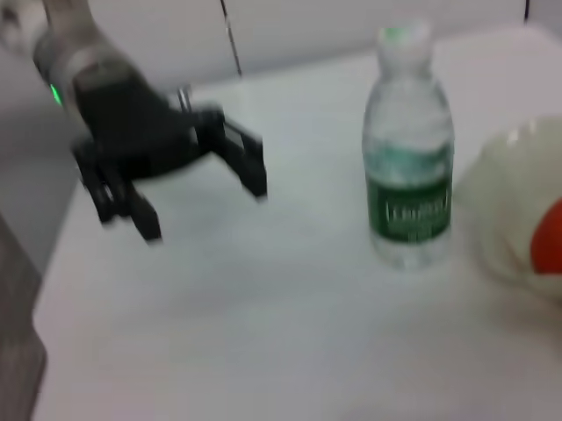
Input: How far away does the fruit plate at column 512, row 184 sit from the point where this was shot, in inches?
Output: 16.7 in.
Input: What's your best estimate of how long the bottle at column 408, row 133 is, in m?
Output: 0.170 m.
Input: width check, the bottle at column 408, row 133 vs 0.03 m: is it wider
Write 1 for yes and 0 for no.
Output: 1
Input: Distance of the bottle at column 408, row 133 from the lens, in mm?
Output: 336 mm.
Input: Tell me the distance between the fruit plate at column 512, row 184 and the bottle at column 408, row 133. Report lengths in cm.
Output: 13.7 cm.
